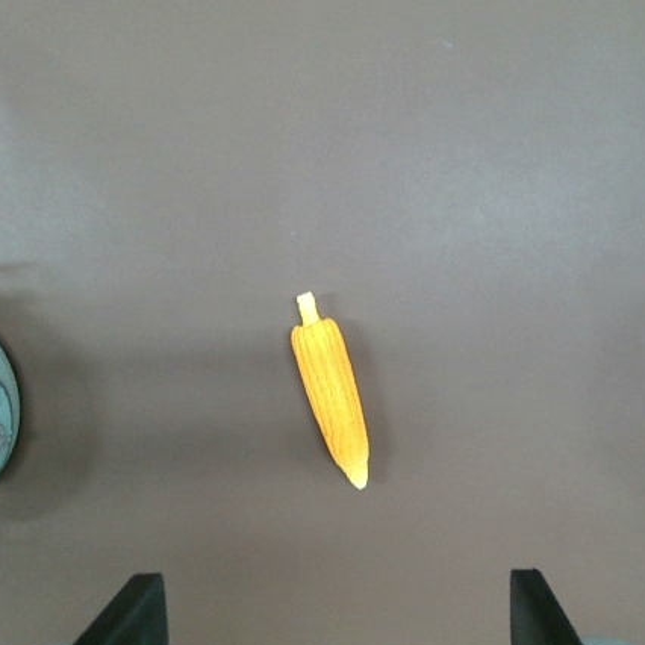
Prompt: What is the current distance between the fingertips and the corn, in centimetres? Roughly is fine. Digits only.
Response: 42

